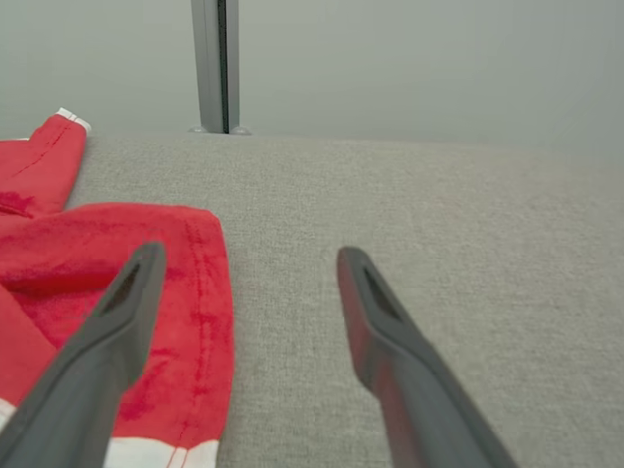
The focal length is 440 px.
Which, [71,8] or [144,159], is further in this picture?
[71,8]

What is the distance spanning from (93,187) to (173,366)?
0.177m

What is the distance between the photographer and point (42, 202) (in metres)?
0.266

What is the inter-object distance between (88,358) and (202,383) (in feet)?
0.371

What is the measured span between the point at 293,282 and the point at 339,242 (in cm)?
4.7

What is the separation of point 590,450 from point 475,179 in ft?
0.718

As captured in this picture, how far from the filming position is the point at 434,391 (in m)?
0.074

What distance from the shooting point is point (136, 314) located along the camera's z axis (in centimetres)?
8.0

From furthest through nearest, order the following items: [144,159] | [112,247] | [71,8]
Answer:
1. [71,8]
2. [144,159]
3. [112,247]

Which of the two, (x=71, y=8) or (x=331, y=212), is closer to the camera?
(x=331, y=212)

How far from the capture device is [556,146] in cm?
71.5

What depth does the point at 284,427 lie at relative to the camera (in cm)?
17.4

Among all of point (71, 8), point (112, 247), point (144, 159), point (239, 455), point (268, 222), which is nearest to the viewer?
point (239, 455)

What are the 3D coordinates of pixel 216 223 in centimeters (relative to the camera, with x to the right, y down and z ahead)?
(-5.1, -0.6, 22.6)

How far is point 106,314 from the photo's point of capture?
0.261ft

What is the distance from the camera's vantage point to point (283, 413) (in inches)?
6.99

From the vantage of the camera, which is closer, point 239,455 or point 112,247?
point 239,455

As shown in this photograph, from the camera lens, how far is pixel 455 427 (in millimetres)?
68

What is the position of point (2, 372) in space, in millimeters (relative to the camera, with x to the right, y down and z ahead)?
(-121, 54, 156)

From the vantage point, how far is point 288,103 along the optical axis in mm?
683

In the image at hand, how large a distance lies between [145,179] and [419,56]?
47.7cm

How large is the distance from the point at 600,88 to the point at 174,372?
721 mm

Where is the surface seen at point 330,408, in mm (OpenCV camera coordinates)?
(7, 71, 182)
